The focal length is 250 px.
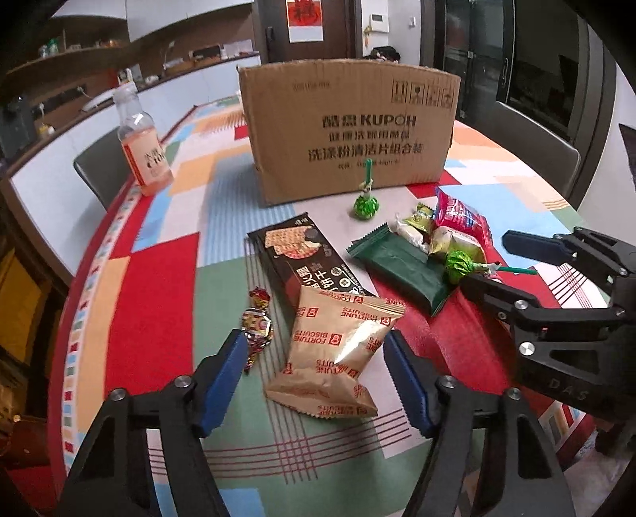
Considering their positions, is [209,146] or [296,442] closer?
[296,442]

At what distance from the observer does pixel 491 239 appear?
20.0 centimetres

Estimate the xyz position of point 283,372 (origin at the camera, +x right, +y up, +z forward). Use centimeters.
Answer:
(-1.7, -5.5, 12.5)

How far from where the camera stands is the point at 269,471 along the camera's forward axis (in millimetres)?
108

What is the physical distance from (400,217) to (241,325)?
19.0 cm

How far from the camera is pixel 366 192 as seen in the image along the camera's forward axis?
0.717 ft

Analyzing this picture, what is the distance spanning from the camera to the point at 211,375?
3.09 inches

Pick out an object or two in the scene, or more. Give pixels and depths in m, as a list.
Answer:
- black cracker pack (306, 258): 0.193 m
- pink drink bottle (143, 151): 0.270 m
- gold-red candy (257, 326): 0.157 m
- cardboard box (349, 127): 0.207 m
- dark green bar (401, 270): 0.187 m

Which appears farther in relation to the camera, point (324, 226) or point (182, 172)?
point (182, 172)

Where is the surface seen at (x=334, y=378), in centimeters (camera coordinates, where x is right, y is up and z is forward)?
(1.0, -5.4, 11.3)

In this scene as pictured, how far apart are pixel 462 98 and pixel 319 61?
1.89 meters

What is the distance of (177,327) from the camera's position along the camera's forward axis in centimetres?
17.5

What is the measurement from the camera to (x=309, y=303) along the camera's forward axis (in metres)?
0.15

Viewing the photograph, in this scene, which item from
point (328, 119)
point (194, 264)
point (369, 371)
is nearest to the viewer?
point (369, 371)

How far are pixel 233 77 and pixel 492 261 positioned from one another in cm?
209.5

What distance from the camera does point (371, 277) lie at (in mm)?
198

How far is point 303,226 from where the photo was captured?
217mm

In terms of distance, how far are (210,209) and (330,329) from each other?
0.23 metres
